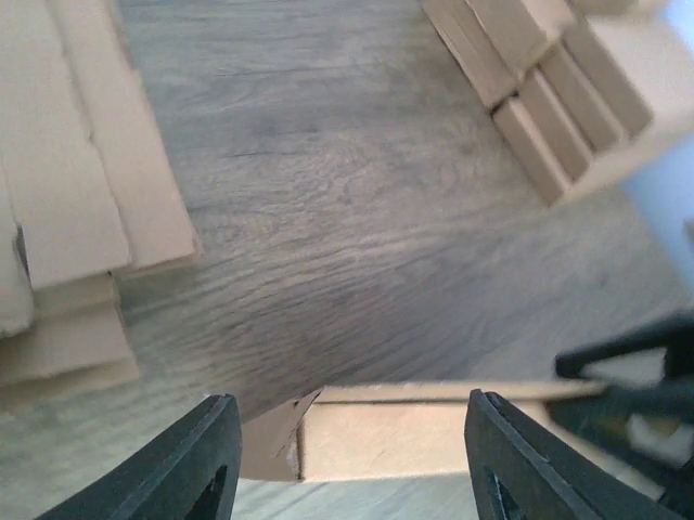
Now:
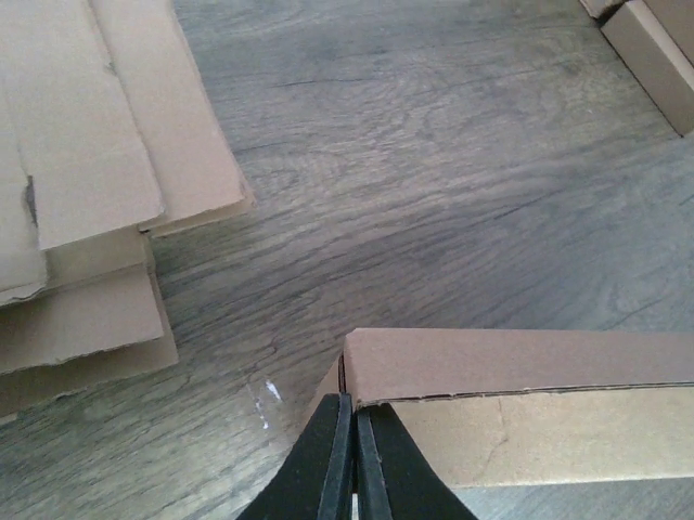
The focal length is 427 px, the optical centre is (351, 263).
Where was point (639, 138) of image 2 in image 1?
[515, 206]
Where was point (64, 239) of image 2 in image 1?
[51, 280]
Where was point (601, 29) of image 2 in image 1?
[492, 117]
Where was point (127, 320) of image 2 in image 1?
[101, 344]
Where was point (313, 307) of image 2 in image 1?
[246, 336]
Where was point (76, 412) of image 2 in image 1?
[54, 416]
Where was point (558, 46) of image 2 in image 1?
[458, 130]
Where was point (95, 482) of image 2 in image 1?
[65, 471]
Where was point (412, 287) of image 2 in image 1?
[326, 322]
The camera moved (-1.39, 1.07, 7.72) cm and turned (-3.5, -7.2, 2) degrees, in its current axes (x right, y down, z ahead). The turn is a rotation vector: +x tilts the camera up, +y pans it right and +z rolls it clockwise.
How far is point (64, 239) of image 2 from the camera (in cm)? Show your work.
In image 1: (51, 280)
Lens distortion: small
With the camera's turn undone = (51, 280) rotated by (3.5, 7.2, -2) degrees = (126, 262)
Shift in x = 126 − 64 = 62 px
Pixels from centre = 126 − 351 = -225 px
Depth = (focal length × move right − pixels from centre × move ahead) ÷ shift = (427 × (-1.39) − (-225) × 7.72) ÷ 62 = (-593.53 − (-1737)) ÷ 62 = 1143.47 ÷ 62 = 18.4 cm
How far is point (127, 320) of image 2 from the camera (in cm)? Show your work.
In image 1: (101, 344)
Lens distortion: small
With the camera's turn undone = (101, 344) rotated by (3.5, 7.2, -2) degrees = (173, 320)
Shift in x = 173 − 127 = 46 px
Pixels from centre = 173 − 351 = -178 px
Depth = (focal length × move right − pixels from centre × move ahead) ÷ shift = (427 × (-1.39) − (-178) × 7.72) ÷ 46 = (-593.53 − (-1374.16)) ÷ 46 = 780.63 ÷ 46 = 17.0 cm
